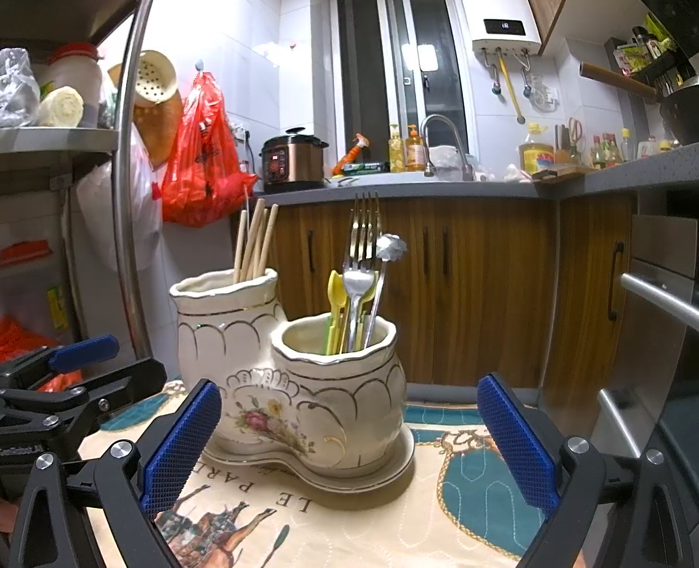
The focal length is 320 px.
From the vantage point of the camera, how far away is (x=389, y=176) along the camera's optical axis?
1.528m

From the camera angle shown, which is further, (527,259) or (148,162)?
(527,259)

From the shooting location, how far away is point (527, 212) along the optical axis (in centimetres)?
86.7

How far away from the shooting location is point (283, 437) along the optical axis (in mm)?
196

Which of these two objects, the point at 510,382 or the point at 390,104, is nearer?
the point at 510,382

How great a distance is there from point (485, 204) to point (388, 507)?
918 mm

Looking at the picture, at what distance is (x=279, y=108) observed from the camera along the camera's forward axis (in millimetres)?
1499

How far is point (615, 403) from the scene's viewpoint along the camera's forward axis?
372 millimetres

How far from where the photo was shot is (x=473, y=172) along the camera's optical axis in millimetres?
1285

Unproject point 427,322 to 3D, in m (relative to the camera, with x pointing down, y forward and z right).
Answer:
(0.130, 1.053, 0.264)

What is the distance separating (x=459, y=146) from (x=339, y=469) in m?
1.406

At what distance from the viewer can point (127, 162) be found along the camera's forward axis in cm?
43.5

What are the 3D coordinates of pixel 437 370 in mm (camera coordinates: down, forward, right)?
(308, 1086, 313)

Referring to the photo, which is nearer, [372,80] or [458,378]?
[458,378]

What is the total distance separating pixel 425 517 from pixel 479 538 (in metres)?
0.041

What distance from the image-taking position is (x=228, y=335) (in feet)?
0.632

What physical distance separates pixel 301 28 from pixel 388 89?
0.623 meters

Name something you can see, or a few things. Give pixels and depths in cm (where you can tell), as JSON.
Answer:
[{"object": "spoon", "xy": [390, 249], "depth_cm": 24.0}, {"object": "holder", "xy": [293, 379], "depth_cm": 18.2}, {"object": "steel handle", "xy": [687, 311]}]
